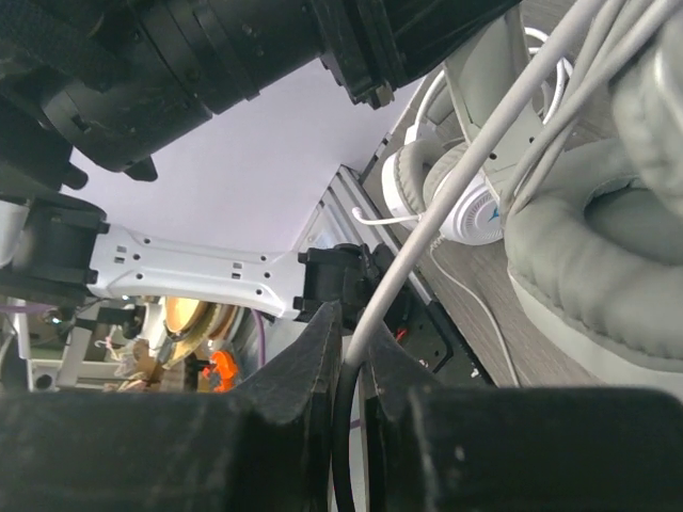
Q1. Tell me the distance between the camera and pixel <275, 265>. Use mm.
A1. 464

Q2. Please report the distance between the lens and the ear cushion at <635, 267>. Use mm.
A2. 136

Q3. ok so pixel <459, 152> and pixel <217, 31>, which one is further away from the camera in this shot
A3. pixel <459, 152>

